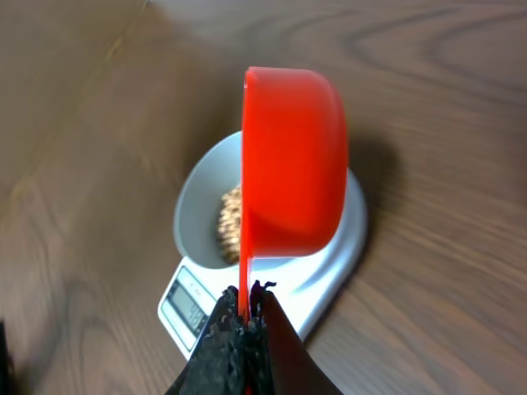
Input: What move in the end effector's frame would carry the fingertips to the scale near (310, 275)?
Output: Measured from the fingertips in the gripper's own frame, the scale near (310, 275) lies 5.2cm to the right, 9.0cm down and 14.0cm forward.
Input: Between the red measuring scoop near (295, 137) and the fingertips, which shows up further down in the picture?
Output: The fingertips are further down in the picture.
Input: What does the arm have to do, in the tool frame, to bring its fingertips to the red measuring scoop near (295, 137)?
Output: It's 1.6cm to the right, 4.5cm up and 2.5cm forward in the gripper's frame.
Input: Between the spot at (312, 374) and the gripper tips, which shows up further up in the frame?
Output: The gripper tips are further up in the frame.
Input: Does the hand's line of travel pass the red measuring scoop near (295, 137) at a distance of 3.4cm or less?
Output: no
